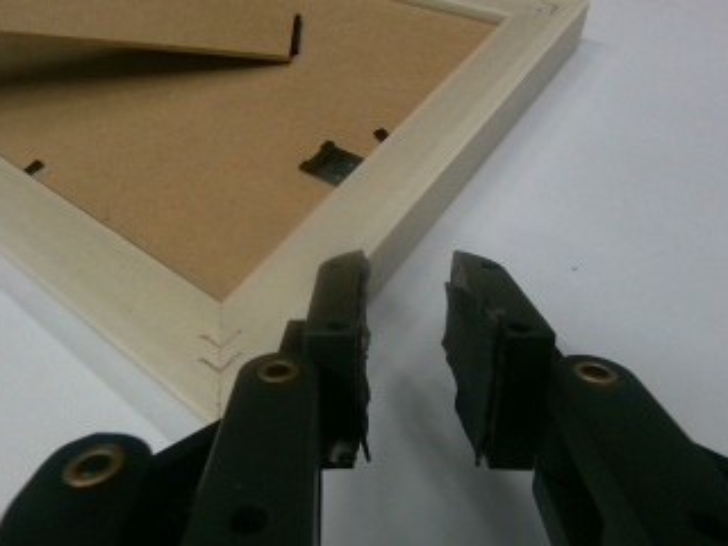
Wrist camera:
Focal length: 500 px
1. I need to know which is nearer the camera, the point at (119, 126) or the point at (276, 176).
The point at (276, 176)
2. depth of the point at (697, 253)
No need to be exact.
14 cm
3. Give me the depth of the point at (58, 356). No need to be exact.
14 cm
